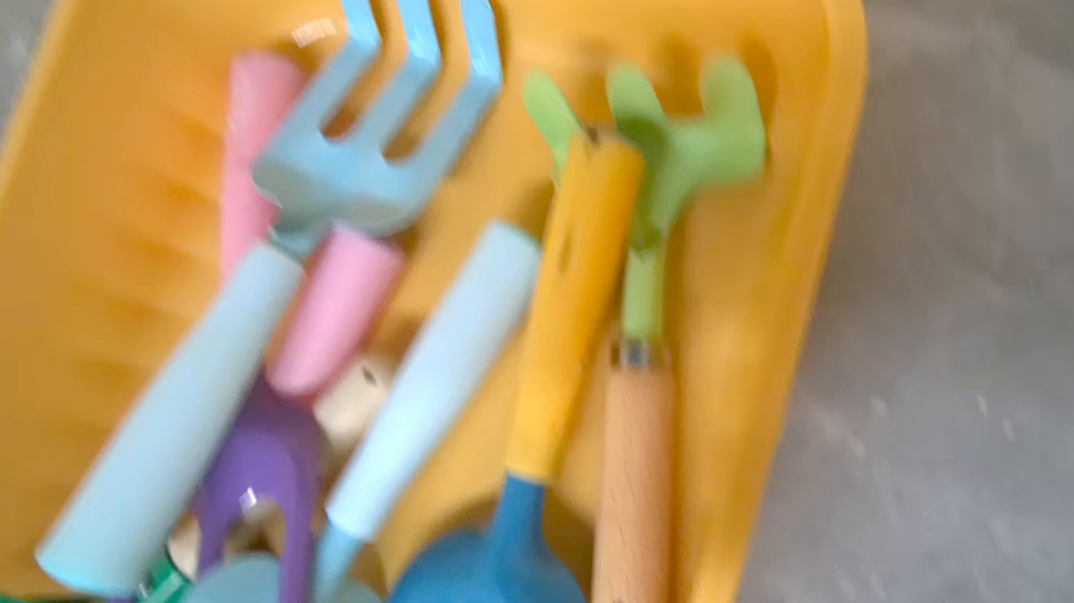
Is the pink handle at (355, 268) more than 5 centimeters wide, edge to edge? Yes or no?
no
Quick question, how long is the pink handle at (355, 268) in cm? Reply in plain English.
close to 5.7 centimeters
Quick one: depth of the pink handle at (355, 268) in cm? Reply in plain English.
Depth: 22.0 centimeters.
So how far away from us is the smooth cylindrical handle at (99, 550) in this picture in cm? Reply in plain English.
Somewhere near 18.6 centimeters.
